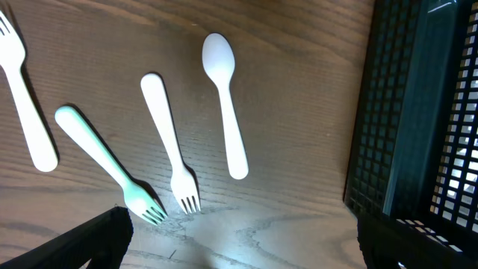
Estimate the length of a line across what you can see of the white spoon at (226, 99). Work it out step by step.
True size ≈ 16.3 cm
Opposite edges: (213, 33), (242, 179)
Size in pixels = sqrt((242 - 213)^2 + (179 - 33)^2) = 149 px
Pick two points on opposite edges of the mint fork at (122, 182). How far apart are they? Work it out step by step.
True size ≈ 16.1 cm
Opposite edges: (58, 108), (158, 223)
Size in pixels = sqrt((158 - 58)^2 + (223 - 108)^2) = 152 px
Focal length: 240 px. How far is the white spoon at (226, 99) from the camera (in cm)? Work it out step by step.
Depth = focal length * true size / size in pixels = 240 * 16.3 / 149 = 26.3 cm
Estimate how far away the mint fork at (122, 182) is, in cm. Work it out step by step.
Depth = focal length * true size / size in pixels = 240 * 16.1 / 152 = 25.4 cm
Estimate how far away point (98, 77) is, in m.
0.251
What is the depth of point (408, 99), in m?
0.210
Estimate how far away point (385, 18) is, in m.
0.252
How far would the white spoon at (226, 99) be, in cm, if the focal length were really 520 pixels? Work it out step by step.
Depth = focal length * true size / size in pixels = 520 * 16.3 / 149 = 56.9 cm
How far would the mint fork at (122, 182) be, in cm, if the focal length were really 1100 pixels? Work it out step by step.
Depth = focal length * true size / size in pixels = 1100 * 16.1 / 152 = 116.5 cm
